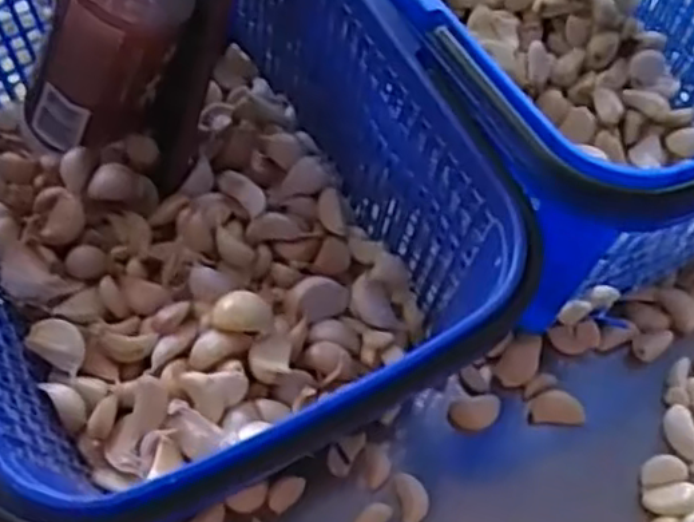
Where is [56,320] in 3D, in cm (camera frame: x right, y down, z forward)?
(-14.3, 2.9, 41.3)

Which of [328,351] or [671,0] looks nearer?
[328,351]

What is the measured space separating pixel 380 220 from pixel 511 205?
132 millimetres

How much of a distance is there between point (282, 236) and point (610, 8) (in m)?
0.257

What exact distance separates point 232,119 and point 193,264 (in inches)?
4.38

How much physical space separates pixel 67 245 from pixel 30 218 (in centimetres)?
2.4

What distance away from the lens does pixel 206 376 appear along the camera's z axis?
401mm

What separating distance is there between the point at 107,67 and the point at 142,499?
0.244 metres

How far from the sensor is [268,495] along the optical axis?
0.453 meters

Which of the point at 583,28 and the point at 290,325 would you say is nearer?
the point at 290,325

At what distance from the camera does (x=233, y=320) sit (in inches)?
16.42

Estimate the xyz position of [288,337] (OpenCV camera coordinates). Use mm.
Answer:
(-30, 40, 433)

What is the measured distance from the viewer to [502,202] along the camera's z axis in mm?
353

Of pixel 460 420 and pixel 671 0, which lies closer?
pixel 460 420

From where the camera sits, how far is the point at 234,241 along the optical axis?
18.27 inches

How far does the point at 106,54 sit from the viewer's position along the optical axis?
0.438 metres

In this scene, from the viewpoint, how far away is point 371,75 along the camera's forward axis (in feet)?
1.344

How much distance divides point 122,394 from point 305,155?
0.580 feet

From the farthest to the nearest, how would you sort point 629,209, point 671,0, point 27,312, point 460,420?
1. point 671,0
2. point 460,420
3. point 27,312
4. point 629,209

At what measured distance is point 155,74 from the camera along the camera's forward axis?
464 mm

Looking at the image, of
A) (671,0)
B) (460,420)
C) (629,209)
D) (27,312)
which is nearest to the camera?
(629,209)

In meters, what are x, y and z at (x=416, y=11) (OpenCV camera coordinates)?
(0.031, -0.111, 0.384)

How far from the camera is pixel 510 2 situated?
562mm
